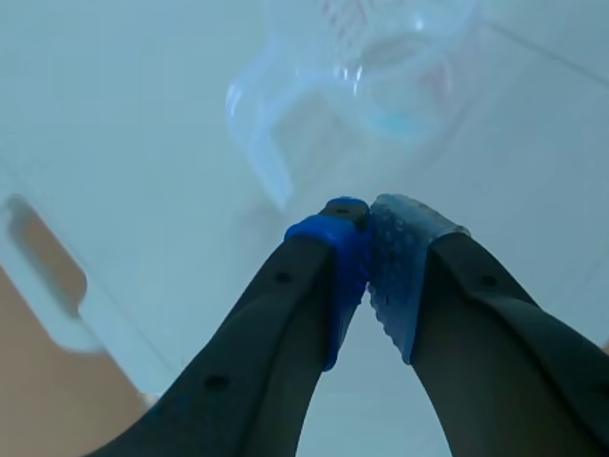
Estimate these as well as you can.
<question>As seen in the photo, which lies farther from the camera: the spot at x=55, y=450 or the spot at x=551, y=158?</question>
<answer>The spot at x=55, y=450 sits farther back.</answer>
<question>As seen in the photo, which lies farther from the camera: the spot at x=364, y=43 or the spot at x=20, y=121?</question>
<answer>The spot at x=20, y=121 sits farther back.</answer>
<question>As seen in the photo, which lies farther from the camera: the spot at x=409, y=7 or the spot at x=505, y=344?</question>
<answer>The spot at x=409, y=7 sits farther back.</answer>
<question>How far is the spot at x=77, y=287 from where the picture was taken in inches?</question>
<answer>I'd estimate 13.4 inches.</answer>
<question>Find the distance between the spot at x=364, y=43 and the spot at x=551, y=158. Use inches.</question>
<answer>It comes to 4.7 inches.</answer>
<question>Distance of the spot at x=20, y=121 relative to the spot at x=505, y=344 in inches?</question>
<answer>Straight line: 16.0 inches.</answer>
